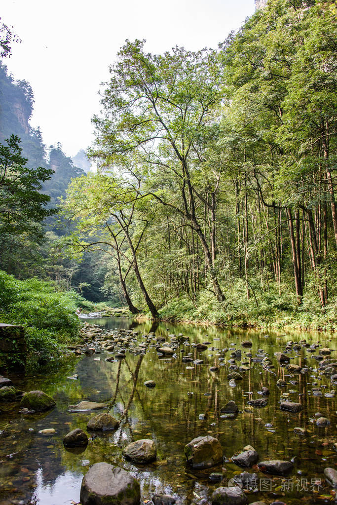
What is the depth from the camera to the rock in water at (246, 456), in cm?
261.7
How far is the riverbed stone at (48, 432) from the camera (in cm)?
341.4
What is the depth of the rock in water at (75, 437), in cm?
312.5
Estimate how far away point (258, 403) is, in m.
4.105
